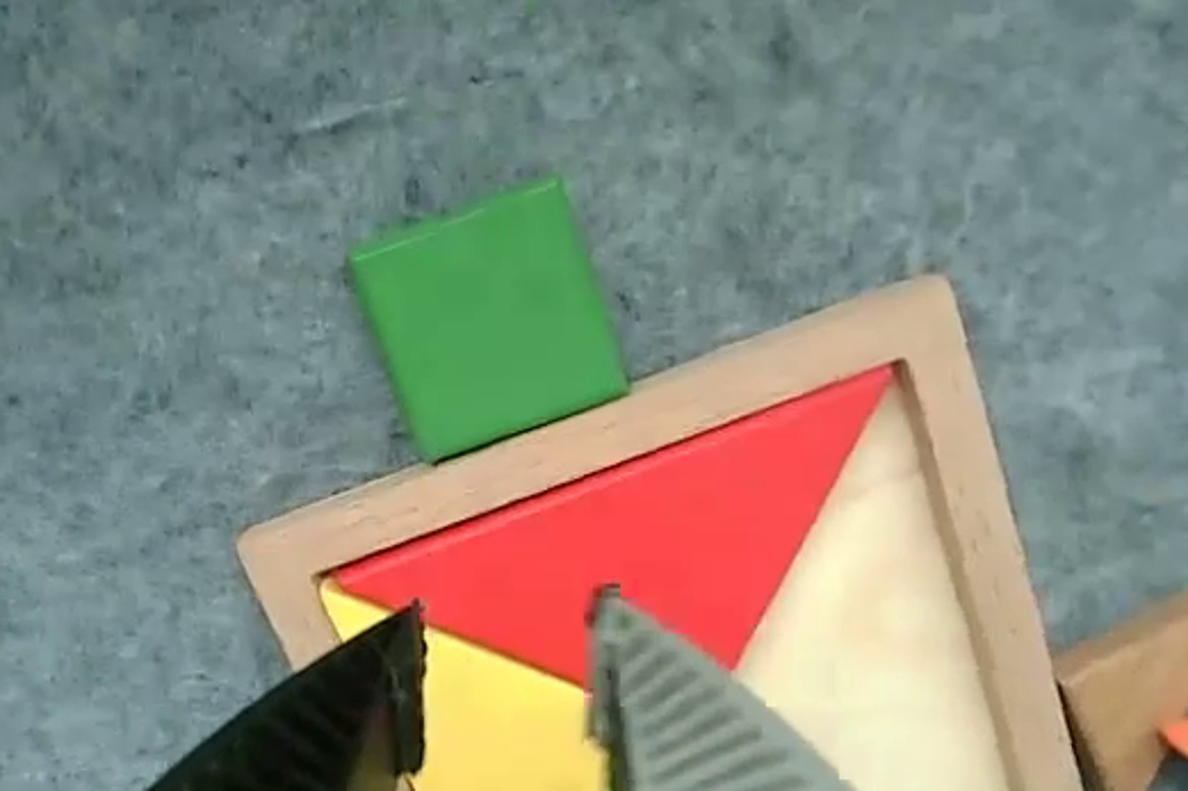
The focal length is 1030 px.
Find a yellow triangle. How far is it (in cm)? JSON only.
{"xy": [511, 778], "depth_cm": 18.6}
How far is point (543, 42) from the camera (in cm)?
16.1
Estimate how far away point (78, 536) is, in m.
0.19
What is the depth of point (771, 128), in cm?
16.3
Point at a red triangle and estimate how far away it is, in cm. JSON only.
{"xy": [694, 523], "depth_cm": 17.0}
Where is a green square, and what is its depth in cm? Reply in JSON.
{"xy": [482, 295], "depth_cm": 16.3}
